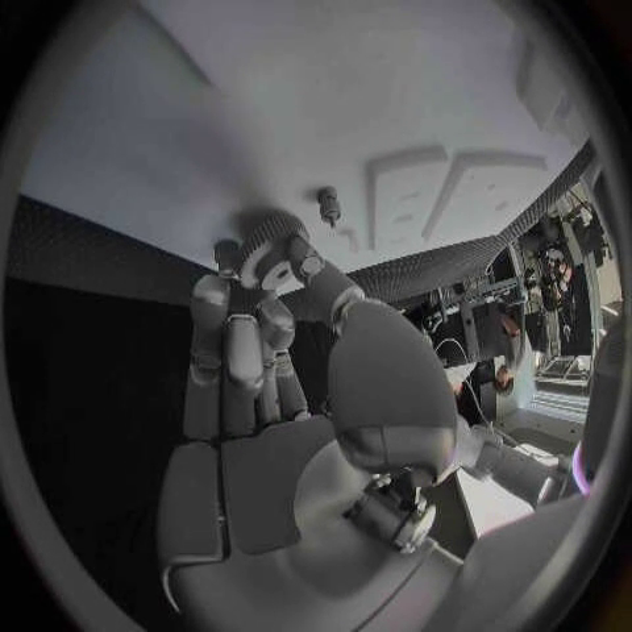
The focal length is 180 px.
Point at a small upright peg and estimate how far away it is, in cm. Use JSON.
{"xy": [327, 203], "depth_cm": 10.4}
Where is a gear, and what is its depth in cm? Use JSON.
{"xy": [270, 249], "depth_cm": 12.3}
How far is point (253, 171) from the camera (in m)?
0.08
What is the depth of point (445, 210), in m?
0.12
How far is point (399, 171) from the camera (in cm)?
8.9
